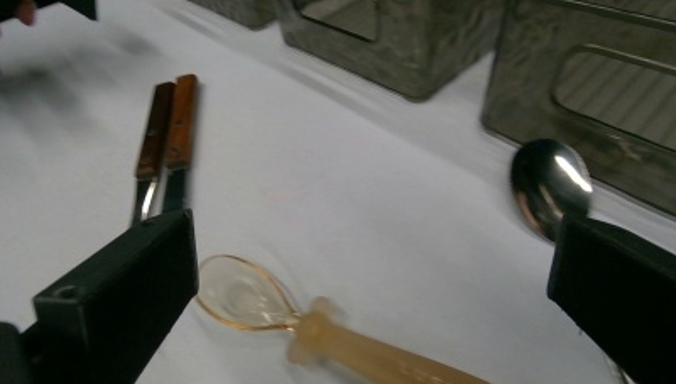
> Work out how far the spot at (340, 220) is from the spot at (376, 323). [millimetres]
55 mm.
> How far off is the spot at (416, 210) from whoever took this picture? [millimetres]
183 mm.
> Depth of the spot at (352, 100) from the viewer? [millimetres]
248 mm.
